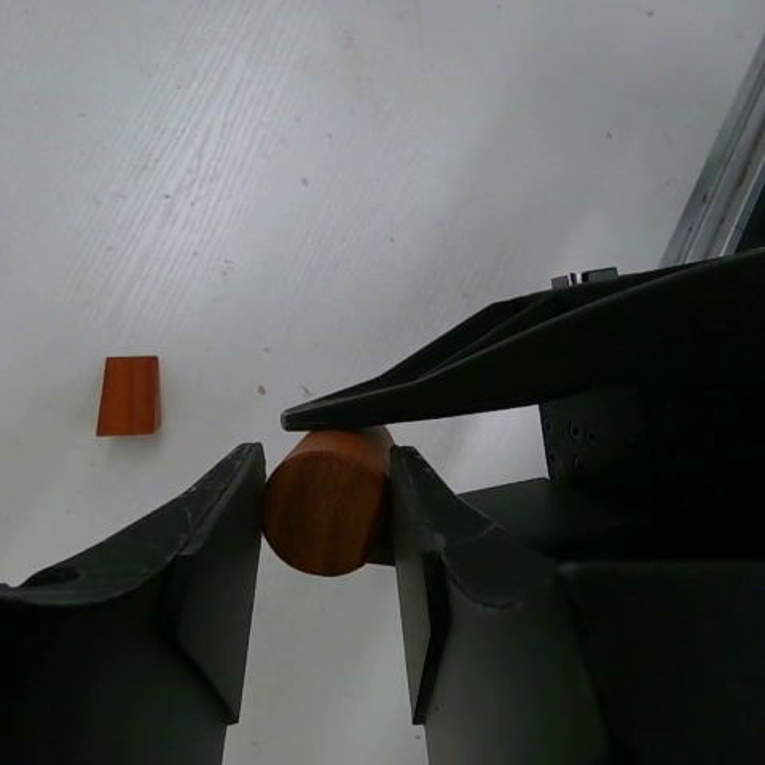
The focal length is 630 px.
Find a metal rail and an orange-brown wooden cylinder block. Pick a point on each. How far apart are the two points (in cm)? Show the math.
Metal rail: at (751, 136), depth ≈ 43.4 cm
Orange-brown wooden cylinder block: at (325, 507), depth ≈ 13.5 cm
Gap across the image ≈ 35.3 cm
Depth gap = 43.4 - 13.5 = 29.9 cm
Distance = sqrt(gap across the image^2 + depth gap^2) = sqrt(35.3^2 + 29.9^2) = 46.3 cm
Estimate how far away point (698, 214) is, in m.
0.429
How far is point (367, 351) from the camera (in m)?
0.389
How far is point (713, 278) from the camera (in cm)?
10.5
